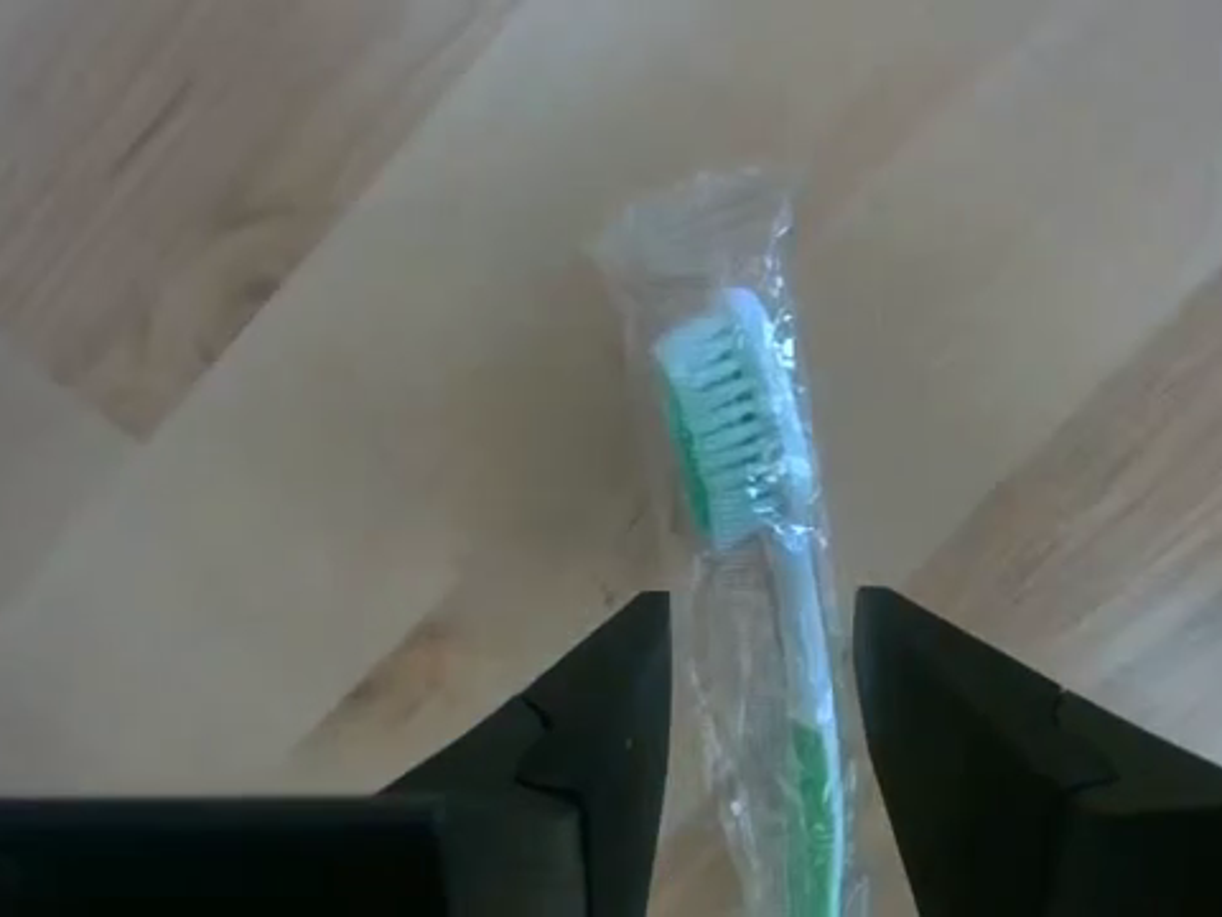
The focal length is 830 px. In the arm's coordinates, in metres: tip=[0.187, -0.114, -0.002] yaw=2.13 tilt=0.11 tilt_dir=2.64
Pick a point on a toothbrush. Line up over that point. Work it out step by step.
Toothbrush: pixel (744, 449)
Where the gripper would land: (766, 598)
Gap right in the image ≈ -0.004 m
Gap up in the image ≈ 0.022 m
Image right, in the arm's axes = (cos(yaw), sin(yaw)) = (cos(2.13), sin(2.13)) = (-0.531, 0.848)
Image up, in the arm's axes = (-sin(yaw), cos(yaw)) = (-0.848, -0.531)
Move = gap right × image right + gap up × image up = -0.004 × (-0.531, 0.848) + 0.022 × (-0.848, -0.531) = (-0.017, -0.015) m
Goal = tip + move = (0.187, -0.114) + (-0.017, -0.015) = (0.170, -0.129) m
Distance to move = √((-0.017)² + (-0.015)²) = 0.023 m
Lined up already (within 0.02 m)? 0.023 ≥ 0.02, so no
